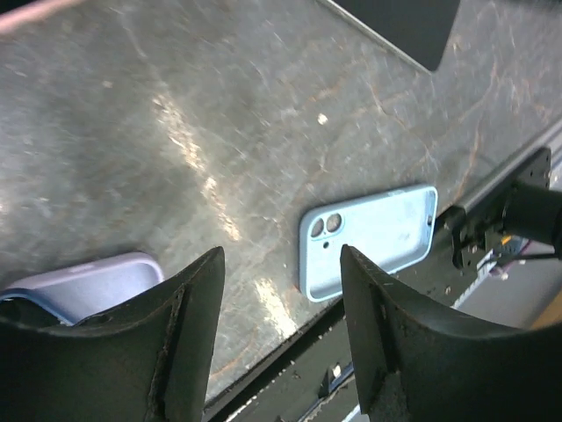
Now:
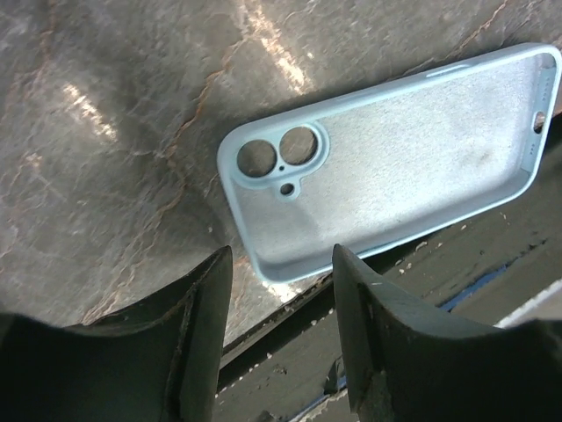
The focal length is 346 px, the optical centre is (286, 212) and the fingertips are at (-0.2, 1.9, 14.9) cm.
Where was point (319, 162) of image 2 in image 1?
[340, 232]
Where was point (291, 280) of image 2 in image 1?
[324, 298]
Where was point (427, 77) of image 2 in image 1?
[389, 195]
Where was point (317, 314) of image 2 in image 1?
[323, 330]
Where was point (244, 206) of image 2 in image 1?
[307, 252]
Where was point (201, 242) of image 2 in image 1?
[279, 272]
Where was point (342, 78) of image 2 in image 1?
[354, 191]
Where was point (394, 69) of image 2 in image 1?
[374, 190]
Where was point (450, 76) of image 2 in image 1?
[396, 195]
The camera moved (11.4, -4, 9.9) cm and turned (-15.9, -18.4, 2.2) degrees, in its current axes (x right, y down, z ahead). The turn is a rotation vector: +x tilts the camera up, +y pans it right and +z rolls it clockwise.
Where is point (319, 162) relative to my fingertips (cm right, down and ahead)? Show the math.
Match in image 1: (340, 232)
Lens distortion: small
With the camera's turn undone = (340, 232) rotated by (15.9, 18.4, -2.2) degrees = (467, 126)
Shift in x = 467 - 319 = 148 px
Pixels from centre = 467 - 286 = 181 px
Depth = (focal length * move right - pixels from centre * move ahead) / shift = (346 * 11.4 - 181 * 9.9) / 148 = (3944.4 - 1791.9) / 148 = 2152.5 / 148 = 14.5 cm
Right of the camera = (x - centre x) * depth / focal length = (319 - 286) * 14.5 / 346 = 1.4 cm
Down from the camera = (y - centre y) * depth / focal length = (162 - 212) * 14.5 / 346 = -2.1 cm
From the fingertips = (right, down, depth) - fingertips = (1.4, -2.1, 14.5) - (-0.2, 1.9, 14.9) = (1.6, -4.0, -0.4) cm
If I closed now, would that point be between the fingertips? no
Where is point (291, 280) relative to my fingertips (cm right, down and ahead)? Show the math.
Match in image 1: (324, 298)
Lens distortion: small
With the camera's turn undone = (324, 298) rotated by (15.9, 18.4, -2.2) degrees = (444, 199)
Shift in x = 444 - 291 = 153 px
Pixels from centre = 444 - 286 = 158 px
Depth = (focal length * move right - pixels from centre * move ahead) / shift = (346 * 11.4 - 158 * 9.9) / 153 = (3944.4 - 1564.2) / 153 = 2380.2 / 153 = 15.6 cm
Right of the camera = (x - centre x) * depth / focal length = (291 - 286) * 15.6 / 346 = 0.2 cm
Down from the camera = (y - centre y) * depth / focal length = (280 - 212) * 15.6 / 346 = 3.1 cm
From the fingertips = (right, down, depth) - fingertips = (0.2, 3.1, 15.6) - (-0.2, 1.9, 14.9) = (0.4, 1.2, 0.7) cm
If I closed now, would that point be between the fingertips? maybe
